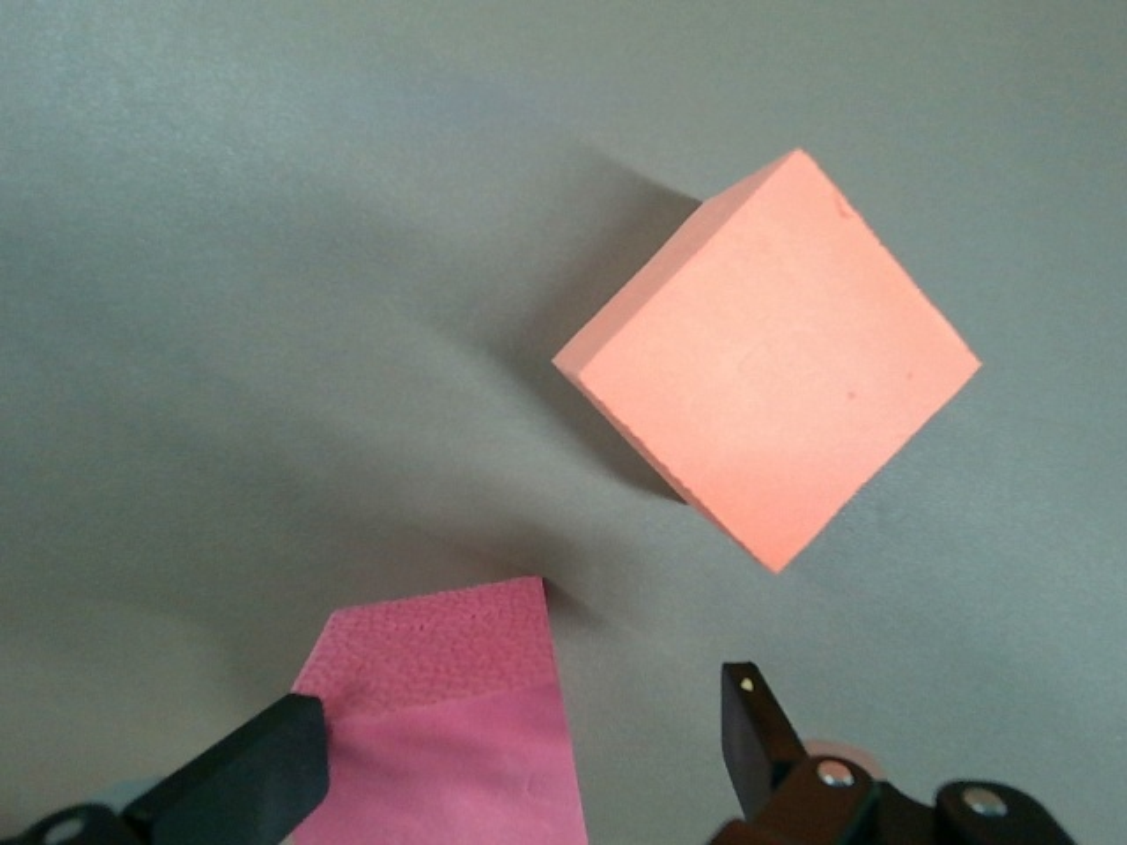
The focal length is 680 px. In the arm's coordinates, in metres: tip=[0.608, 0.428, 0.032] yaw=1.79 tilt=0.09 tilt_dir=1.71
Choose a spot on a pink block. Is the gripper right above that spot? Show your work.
Pink block: at (435, 687)
Spot straight below the gripper: (522, 673)
Offset right in the picture ≈ -0.019 m
Offset up in the picture ≈ 0.006 m (measured in the arm's xy plane; from this camera angle, the point appears below the landing spot)
Picture right, in the arm's axes = (cos(yaw), sin(yaw)) = (cos(1.79), sin(1.79)) = (-0.217, 0.976)
Picture up, in the arm's axes = (-sin(yaw), cos(yaw)) = (-0.976, -0.217)
Move = offset right × picture right + offset up × picture up = -0.019 × (-0.217, 0.976) + 0.006 × (-0.976, -0.217) = (-0.002, -0.020) m
New position = tip + move = (0.608, 0.428) + (-0.002, -0.020) = (0.606, 0.408) m
Distance to move = √((-0.002)² + (-0.020)²) = 0.02010 m
Lined up (within 0.02 m)? 0.02010 ≥ 0.02, so no
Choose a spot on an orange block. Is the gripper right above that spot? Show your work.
Orange block: at (772, 356)
Spot straight below the gripper: (522, 673)
Offset right in the picture ≈ 0.050 m
Offset up in the picture ≈ 0.075 m
Picture right, in the arm's axes = (cos(yaw), sin(yaw)) = (cos(1.79), sin(1.79)) = (-0.217, 0.976)
Picture up, in the arm's axes = (-sin(yaw), cos(yaw)) = (-0.976, -0.217)
Move = offset right × picture right + offset up × picture up = 0.050 × (-0.217, 0.976) + 0.075 × (-0.976, -0.217) = (-0.084, 0.033) m
New position = tip + move = (0.608, 0.428) + (-0.084, 0.033) = (0.524, 0.461) m
Distance to move = √((-0.084)² + 0.033²) = 0.090 m
Lined up (within 0.02 m)? 0.090 ≥ 0.02, so no
